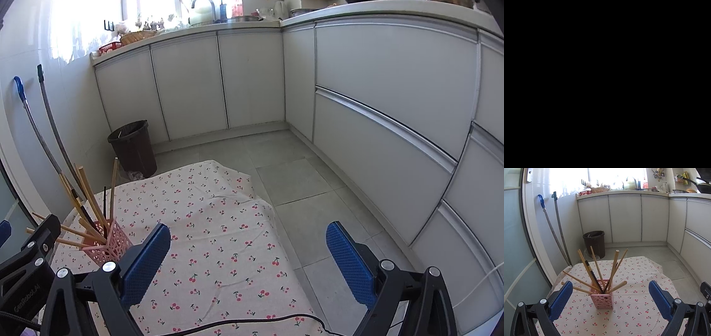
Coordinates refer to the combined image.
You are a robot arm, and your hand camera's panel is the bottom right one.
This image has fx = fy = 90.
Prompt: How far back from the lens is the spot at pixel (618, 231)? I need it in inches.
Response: 48.3 inches

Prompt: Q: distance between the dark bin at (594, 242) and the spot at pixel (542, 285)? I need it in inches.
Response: 28.2 inches

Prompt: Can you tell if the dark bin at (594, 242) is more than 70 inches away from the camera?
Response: no

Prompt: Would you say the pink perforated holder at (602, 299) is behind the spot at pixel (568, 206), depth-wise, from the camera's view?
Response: no

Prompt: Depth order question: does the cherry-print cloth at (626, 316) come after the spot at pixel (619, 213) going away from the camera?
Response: no

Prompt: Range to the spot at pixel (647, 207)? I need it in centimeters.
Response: 101.1 centimeters

